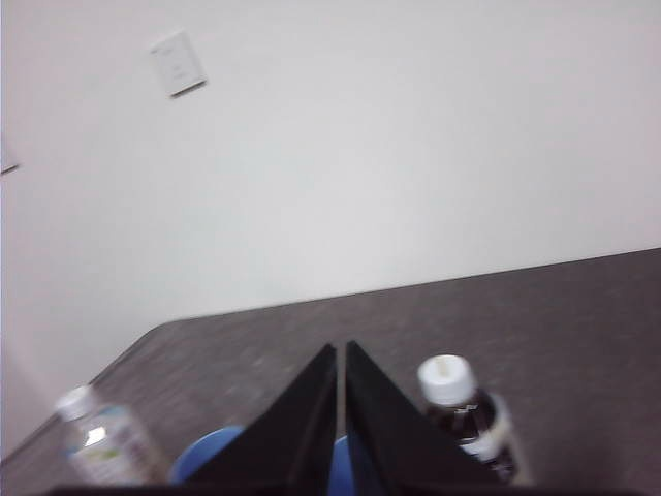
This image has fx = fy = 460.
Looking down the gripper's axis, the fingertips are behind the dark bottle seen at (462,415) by 13.1 cm.
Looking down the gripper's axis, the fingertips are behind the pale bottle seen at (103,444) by 23.8 cm.
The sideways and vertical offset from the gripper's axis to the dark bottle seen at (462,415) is 7.7 cm right and 13.3 cm down.
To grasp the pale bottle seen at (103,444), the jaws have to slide left.
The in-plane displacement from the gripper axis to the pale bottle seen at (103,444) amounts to 22.1 cm left and 26.0 cm down.
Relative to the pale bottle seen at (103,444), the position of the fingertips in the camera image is higher.
